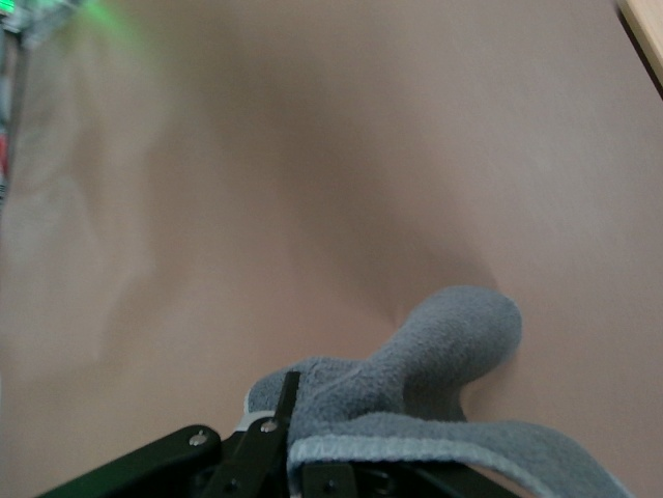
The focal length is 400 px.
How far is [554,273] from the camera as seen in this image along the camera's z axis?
0.318 meters

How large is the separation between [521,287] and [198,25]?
1.714 ft

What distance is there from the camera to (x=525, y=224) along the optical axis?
33.2cm

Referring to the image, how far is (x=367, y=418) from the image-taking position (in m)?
0.118

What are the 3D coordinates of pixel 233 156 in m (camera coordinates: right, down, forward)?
(-0.119, -0.112, 0.475)

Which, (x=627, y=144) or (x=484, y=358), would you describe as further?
(x=627, y=144)

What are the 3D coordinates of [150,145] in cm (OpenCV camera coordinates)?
(-24.8, -14.2, 53.9)

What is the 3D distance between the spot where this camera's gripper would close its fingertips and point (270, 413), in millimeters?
34

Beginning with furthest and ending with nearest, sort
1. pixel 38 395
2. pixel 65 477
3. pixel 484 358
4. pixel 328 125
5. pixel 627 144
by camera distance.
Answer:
pixel 38 395, pixel 65 477, pixel 328 125, pixel 627 144, pixel 484 358

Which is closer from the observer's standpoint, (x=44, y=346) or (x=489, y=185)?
(x=489, y=185)

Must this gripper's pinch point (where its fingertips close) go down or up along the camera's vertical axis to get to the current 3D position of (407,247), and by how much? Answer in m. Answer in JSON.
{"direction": "up", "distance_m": 0.063}

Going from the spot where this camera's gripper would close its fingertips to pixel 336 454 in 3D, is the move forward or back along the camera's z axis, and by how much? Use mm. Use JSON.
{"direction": "back", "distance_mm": 61}

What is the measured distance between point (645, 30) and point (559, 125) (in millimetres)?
89

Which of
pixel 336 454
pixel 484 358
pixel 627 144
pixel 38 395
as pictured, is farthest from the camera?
pixel 38 395

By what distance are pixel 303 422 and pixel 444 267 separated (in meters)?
0.260

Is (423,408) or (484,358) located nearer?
(423,408)

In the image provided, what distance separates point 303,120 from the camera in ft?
1.451

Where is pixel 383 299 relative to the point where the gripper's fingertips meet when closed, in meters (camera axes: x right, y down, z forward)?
(0.057, -0.015, 0.208)

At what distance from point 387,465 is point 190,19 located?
0.621 m

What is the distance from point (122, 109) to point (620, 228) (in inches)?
24.49

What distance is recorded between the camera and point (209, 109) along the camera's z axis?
504 millimetres

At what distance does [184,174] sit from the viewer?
1.652ft

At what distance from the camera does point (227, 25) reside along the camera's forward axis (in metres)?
0.517

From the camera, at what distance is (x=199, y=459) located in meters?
0.103

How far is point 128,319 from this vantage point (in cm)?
50.3

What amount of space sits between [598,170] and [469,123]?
0.112m

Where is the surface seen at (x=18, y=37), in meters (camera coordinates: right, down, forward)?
(-0.551, -0.371, 0.695)
